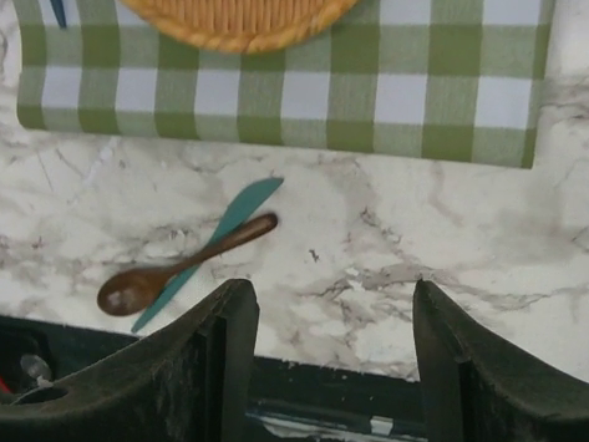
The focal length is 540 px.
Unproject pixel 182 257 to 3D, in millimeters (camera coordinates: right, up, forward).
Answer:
(-77, -25, 386)

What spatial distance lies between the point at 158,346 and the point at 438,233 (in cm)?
24.0

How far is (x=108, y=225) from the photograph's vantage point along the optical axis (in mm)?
394

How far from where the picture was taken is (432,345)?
0.107 meters

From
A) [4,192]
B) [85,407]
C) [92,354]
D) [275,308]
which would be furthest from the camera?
[92,354]

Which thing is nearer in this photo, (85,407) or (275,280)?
(85,407)

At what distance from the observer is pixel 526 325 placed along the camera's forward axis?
0.318 meters

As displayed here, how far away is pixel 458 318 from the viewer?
106 mm

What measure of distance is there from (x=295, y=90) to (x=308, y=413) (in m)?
0.257

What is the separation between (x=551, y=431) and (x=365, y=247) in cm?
28.9

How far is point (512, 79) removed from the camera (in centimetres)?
24.5

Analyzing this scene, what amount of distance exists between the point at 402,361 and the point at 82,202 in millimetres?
248

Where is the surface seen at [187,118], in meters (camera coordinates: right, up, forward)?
(-0.058, 0.056, 0.307)

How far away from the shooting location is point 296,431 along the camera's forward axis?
42.5cm

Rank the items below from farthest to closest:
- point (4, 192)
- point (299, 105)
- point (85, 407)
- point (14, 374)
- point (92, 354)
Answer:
point (14, 374) → point (92, 354) → point (4, 192) → point (299, 105) → point (85, 407)

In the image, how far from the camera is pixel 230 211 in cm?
35.1

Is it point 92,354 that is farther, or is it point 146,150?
point 92,354

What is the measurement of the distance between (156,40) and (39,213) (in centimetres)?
17.6

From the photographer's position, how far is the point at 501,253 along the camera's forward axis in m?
0.303

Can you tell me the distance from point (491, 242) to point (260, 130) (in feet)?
0.475

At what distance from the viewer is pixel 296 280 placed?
362 mm

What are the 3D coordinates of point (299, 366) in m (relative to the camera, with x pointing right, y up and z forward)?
(0.004, -0.107, 0.399)

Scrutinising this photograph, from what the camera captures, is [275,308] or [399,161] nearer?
[399,161]
